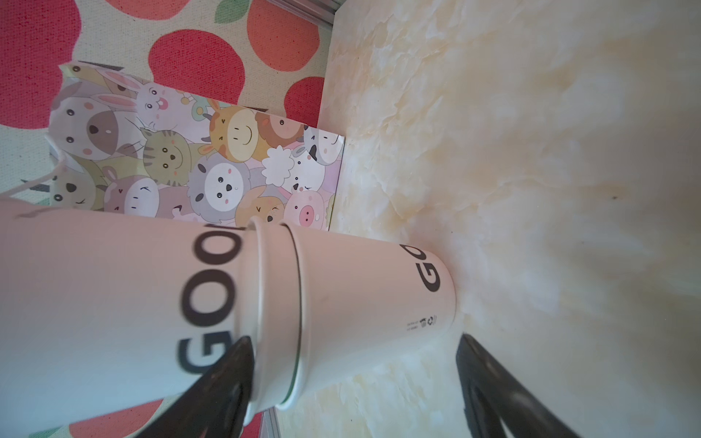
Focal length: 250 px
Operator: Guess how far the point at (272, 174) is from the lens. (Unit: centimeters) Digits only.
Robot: 28.4
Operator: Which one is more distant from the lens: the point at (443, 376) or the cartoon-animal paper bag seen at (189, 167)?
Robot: cartoon-animal paper bag seen at (189, 167)
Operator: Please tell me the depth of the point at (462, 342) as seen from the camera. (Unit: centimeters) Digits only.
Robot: 9.5
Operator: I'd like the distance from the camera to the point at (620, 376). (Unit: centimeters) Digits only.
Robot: 9.7
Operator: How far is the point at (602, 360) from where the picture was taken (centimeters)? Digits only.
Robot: 10.1
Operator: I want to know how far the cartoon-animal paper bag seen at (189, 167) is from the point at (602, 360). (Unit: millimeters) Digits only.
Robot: 321
